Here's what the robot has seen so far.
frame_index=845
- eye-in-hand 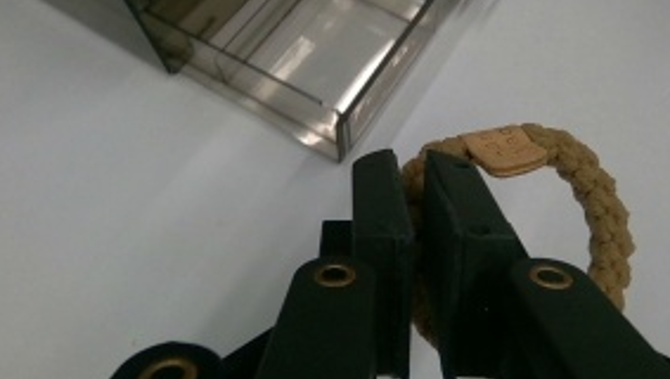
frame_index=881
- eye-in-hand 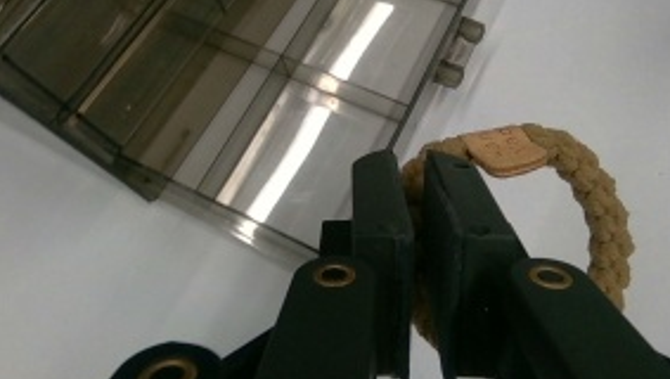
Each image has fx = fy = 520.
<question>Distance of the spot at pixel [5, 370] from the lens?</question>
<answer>22.1 centimetres</answer>
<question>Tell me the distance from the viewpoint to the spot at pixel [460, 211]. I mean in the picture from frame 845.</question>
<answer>8.1 centimetres</answer>
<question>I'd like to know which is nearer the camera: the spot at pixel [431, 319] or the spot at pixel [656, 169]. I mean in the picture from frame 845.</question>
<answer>the spot at pixel [431, 319]</answer>
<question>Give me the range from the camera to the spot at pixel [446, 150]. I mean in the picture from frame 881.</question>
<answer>10.2 centimetres</answer>
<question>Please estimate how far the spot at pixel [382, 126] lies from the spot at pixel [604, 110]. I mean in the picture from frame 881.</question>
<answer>10.2 centimetres</answer>
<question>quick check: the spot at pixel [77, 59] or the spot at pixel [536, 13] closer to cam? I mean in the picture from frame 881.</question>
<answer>the spot at pixel [77, 59]</answer>
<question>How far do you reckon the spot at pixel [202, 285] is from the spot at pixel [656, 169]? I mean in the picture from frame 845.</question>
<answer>18.7 centimetres</answer>
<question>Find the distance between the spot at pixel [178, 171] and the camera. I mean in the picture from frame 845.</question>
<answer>22.0 centimetres</answer>
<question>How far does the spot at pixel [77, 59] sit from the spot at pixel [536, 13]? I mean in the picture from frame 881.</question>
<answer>20.5 centimetres</answer>
